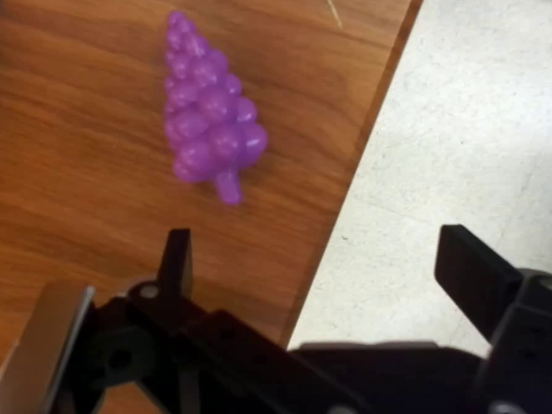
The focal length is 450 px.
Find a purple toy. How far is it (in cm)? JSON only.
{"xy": [210, 103], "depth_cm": 17.9}
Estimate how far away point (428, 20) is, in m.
0.922
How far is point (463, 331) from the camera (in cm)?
104.0
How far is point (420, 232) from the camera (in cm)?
101.1
